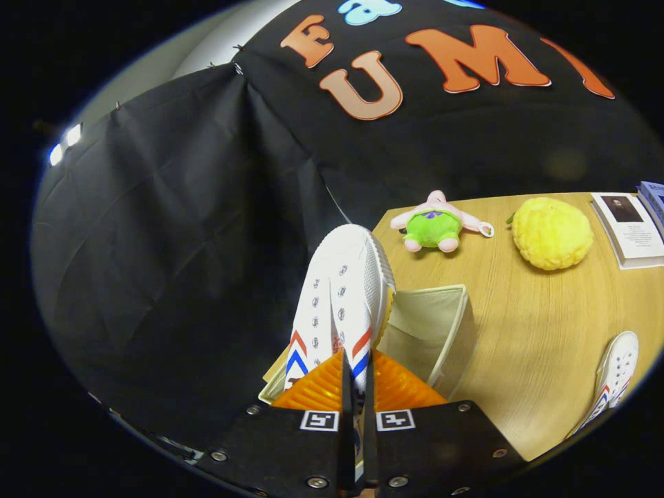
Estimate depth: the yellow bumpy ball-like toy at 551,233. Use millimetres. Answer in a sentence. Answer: The yellow bumpy ball-like toy at 551,233 lies at roughly 245 millimetres from the camera.
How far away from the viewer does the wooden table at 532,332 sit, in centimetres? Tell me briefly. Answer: The wooden table at 532,332 sits 23.0 centimetres from the camera.
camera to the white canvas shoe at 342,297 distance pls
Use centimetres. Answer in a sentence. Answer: The camera sees the white canvas shoe at 342,297 at a depth of 14.5 centimetres.
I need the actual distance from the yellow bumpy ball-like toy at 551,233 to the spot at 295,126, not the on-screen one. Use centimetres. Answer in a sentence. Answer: The distance of the yellow bumpy ball-like toy at 551,233 from the spot at 295,126 is about 108.1 centimetres.
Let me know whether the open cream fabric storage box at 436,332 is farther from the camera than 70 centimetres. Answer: no
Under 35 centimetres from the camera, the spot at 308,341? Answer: yes
